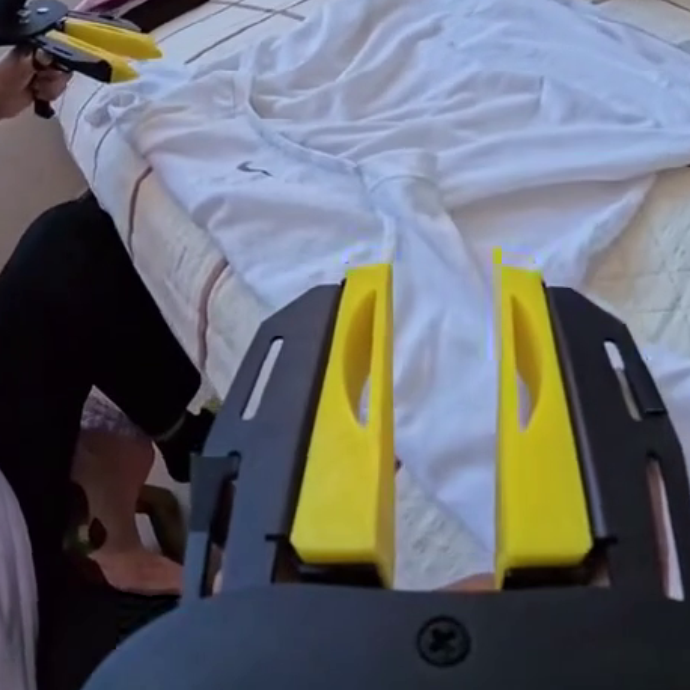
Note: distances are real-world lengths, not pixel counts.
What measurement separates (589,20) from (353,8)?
25.8cm

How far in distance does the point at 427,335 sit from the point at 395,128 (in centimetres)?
16.8

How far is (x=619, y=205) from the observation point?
0.209 metres

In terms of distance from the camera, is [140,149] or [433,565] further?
[140,149]

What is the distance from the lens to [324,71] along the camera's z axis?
1.146 ft

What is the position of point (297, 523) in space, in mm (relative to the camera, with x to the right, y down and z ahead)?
(-9, 29, 68)

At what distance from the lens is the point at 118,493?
0.554m

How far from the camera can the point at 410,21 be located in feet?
1.202

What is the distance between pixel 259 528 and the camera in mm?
68

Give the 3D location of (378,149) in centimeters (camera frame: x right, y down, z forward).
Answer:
(2.0, -13.8, 28.2)

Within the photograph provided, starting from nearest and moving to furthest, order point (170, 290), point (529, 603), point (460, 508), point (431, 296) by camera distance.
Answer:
1. point (529, 603)
2. point (460, 508)
3. point (431, 296)
4. point (170, 290)

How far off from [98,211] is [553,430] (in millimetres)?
562

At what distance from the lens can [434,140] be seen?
27.2cm

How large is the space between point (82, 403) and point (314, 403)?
508mm

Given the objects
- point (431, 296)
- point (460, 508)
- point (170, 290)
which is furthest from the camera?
point (170, 290)

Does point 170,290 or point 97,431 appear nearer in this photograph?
point 170,290

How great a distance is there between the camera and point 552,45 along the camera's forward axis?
30.0 cm

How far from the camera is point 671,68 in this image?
25.8 centimetres

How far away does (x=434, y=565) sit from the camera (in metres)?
0.182

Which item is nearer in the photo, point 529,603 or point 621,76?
point 529,603

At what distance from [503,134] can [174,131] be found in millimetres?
305

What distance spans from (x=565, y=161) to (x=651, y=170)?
0.062 metres

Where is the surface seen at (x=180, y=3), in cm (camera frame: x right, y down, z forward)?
(-34.0, -59.7, 60.3)
